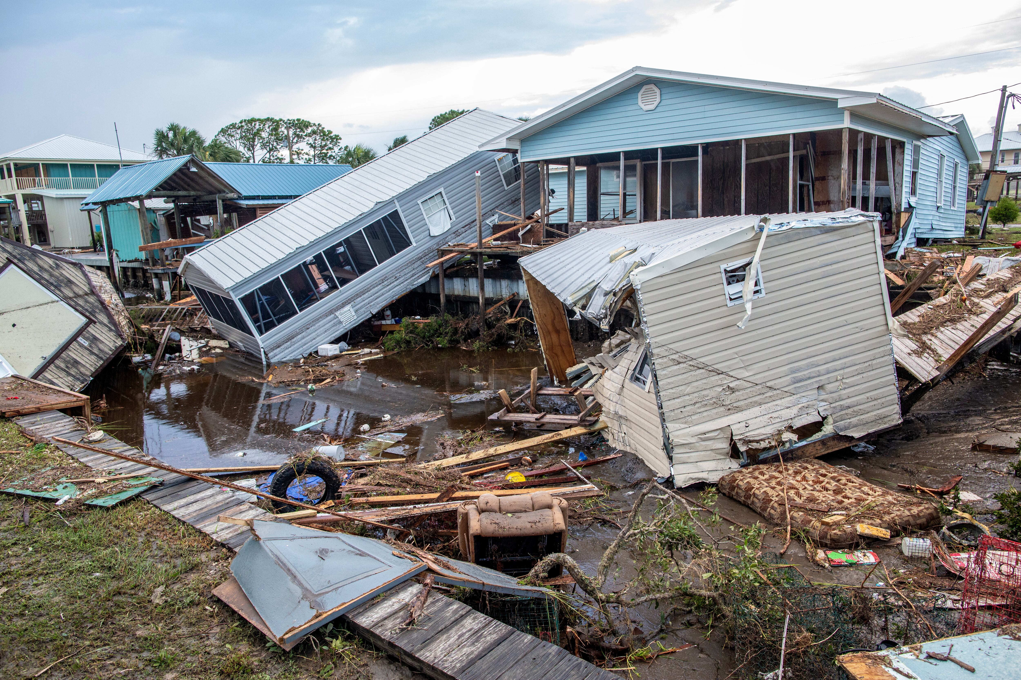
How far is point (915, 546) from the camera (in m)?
6.520
